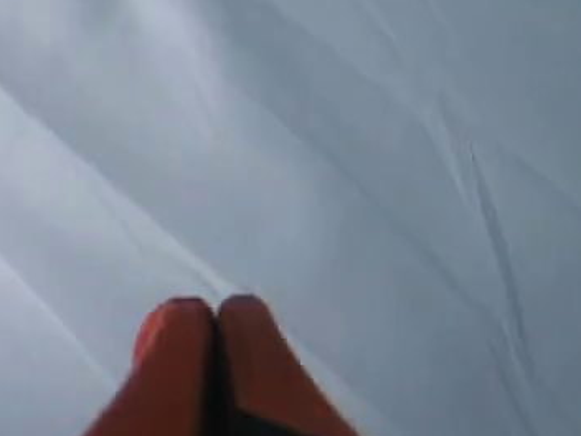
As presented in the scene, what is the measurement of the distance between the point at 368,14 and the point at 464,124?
4.00 inches

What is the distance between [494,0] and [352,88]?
114 millimetres

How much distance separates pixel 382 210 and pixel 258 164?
89 mm

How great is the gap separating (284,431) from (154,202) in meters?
0.491

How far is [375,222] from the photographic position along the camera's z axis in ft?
1.832

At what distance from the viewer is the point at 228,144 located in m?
0.566

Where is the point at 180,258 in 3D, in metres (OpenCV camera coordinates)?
(-0.076, 0.028, 0.560)

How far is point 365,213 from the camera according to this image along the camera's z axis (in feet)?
1.834

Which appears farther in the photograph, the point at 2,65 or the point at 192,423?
the point at 2,65

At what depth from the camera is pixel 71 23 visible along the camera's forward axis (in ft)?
1.898

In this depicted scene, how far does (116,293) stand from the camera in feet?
1.835

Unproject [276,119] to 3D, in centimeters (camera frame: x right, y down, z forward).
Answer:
(-1.0, -6.9, 56.7)

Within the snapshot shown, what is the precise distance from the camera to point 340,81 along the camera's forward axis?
1.864ft

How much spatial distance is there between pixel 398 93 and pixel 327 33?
6.5cm

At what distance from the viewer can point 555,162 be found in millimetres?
559

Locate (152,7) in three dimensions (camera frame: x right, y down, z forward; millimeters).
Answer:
(-100, -153, 576)

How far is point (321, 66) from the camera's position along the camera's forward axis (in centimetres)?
57.0

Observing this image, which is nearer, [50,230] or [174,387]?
[174,387]

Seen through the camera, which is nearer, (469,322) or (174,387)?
(174,387)

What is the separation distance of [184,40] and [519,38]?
0.232 meters

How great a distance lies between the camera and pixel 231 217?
562 millimetres
